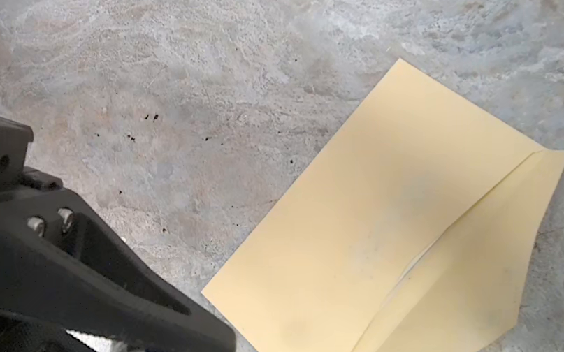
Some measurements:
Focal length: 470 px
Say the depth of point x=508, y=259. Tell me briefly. Looks like 320 mm.
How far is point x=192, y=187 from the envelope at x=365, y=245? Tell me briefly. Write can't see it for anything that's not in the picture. My estimate is 133 mm.
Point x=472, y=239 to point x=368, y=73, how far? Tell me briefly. 132 mm or so.
